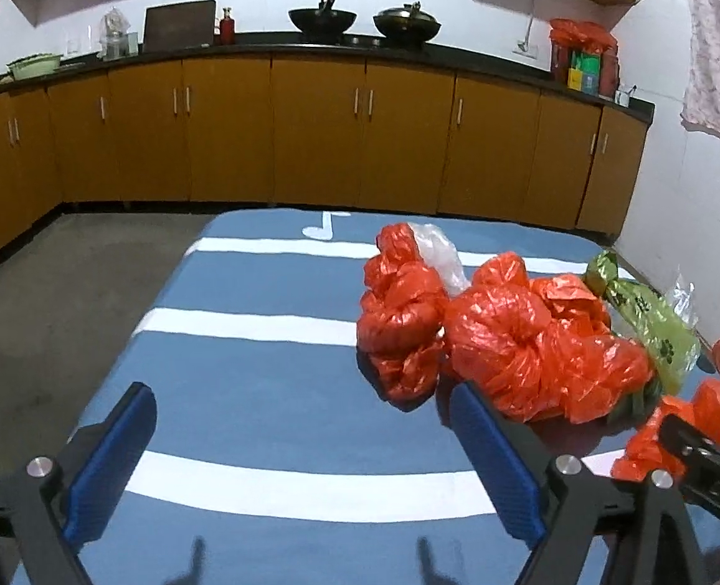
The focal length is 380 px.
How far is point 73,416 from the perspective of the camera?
667 mm

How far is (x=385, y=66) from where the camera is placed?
132.5 centimetres

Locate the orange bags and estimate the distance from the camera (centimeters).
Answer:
(513, 339), 19.0 centimeters

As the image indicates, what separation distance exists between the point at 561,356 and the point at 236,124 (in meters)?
1.533

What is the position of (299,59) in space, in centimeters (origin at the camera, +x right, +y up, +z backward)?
(-20.9, 90.7, -128.2)

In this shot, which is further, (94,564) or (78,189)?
(78,189)

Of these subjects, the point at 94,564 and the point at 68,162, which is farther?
the point at 68,162

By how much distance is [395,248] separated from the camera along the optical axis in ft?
0.867

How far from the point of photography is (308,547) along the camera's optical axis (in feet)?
0.473

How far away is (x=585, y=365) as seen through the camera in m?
0.186

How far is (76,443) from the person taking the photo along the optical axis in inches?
2.57

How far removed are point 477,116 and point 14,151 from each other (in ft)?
6.585

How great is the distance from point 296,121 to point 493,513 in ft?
4.994

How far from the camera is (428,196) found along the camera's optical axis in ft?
5.402

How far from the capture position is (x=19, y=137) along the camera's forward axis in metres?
1.054

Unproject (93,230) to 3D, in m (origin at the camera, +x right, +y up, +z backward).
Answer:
(-1.192, 0.282, -1.411)

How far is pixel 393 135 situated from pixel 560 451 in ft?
4.854

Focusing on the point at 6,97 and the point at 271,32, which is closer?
the point at 6,97
